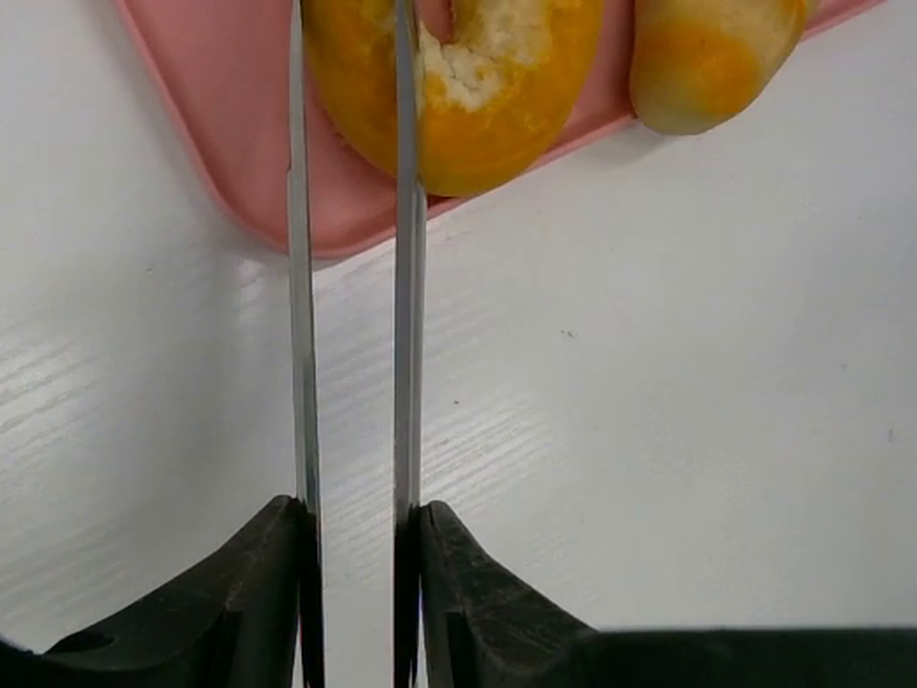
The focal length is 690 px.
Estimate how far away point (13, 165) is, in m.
0.17
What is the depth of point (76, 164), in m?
0.18
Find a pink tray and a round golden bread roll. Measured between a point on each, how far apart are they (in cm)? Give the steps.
Pink tray: pixel (214, 53), depth ≈ 18.6 cm
Round golden bread roll: pixel (705, 53), depth ≈ 19.6 cm
Difference across the image ≈ 13.9 cm
Depth difference = 19.6 − 18.6 = 1.0 cm
Total distance = √(difference across the image² + depth difference²) = √(13.9² + 1.0²) = 13.9 cm
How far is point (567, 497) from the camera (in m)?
0.25
